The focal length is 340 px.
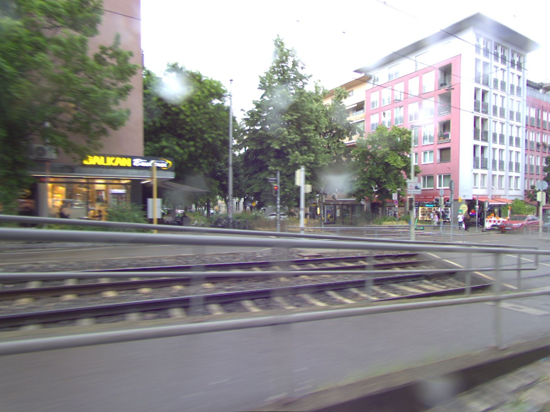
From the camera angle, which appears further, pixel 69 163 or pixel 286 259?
pixel 69 163

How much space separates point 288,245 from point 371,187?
28.3 metres

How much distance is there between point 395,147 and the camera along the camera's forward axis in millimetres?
34203

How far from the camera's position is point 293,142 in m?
24.2

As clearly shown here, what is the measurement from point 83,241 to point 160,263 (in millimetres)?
6547

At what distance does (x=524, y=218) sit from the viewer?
3044cm

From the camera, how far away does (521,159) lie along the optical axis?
43.5 m

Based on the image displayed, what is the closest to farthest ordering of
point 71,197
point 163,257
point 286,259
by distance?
point 163,257
point 286,259
point 71,197

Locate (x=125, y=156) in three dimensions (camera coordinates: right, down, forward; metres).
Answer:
(-7.81, -2.47, 17.73)

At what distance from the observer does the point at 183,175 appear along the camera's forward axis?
28232mm

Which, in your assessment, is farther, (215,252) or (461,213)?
(461,213)

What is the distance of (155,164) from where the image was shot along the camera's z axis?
60.8 feet

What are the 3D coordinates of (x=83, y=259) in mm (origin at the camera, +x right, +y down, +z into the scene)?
(-4978, 1340, 8788)

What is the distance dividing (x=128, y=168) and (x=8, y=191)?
5466 millimetres

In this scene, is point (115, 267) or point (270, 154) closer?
point (115, 267)

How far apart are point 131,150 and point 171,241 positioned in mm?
6290

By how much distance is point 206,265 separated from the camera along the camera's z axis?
9.22 m

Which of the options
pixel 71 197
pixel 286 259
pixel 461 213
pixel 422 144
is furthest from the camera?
pixel 422 144

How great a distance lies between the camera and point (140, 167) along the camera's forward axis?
1814cm

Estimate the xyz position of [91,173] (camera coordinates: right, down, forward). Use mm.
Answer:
(-9180, -1560, 16898)

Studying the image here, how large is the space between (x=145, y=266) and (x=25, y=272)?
261 cm

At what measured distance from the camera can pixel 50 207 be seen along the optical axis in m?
17.3

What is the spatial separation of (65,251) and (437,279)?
1190 cm
